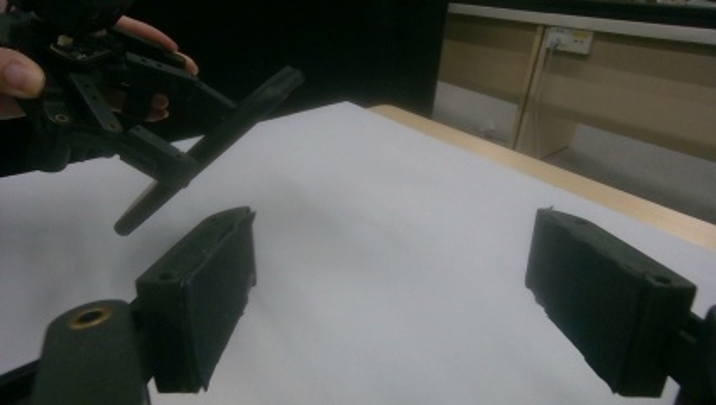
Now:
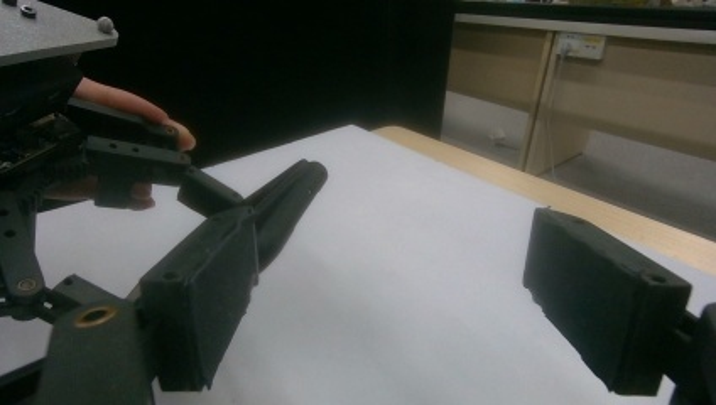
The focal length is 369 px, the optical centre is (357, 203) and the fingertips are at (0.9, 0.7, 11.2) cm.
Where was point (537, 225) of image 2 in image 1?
[492, 111]
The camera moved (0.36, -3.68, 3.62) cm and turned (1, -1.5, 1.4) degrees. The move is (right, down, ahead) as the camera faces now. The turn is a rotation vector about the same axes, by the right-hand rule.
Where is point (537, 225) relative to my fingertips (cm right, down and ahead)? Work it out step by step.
Same point in image 1: (492, 111)
Lens distortion: small
Without the rotation = (492, 111) rotated by (-1, 1.5, -1.4) degrees = (500, 114)
Disparity in y = 114 - 225 = -111 px
Pixels from centre = 114 - 203 = -89 px
Depth = (focal length × move down - pixels from centre × move ahead) / disparity = (369 × (-3.68) - (-89) × 3.62) / (-111) = (-1357.92 - (-322.18)) / (-111) = -1035.74 / (-111) = 9.3 cm
Right of the camera = (x - centre x) × depth / focal length = (537 - 357) × 9.3 / 369 = 4.5 cm
Down from the camera = (y - centre y) × depth / focal length = (225 - 203) × 9.3 / 369 = 0.6 cm
From the fingertips = (right, down, depth) - fingertips = (4.5, 0.6, 9.3) - (0.9, 0.7, 11.2) = (3.6, -0.1, -1.9) cm
Between the fingers? maybe
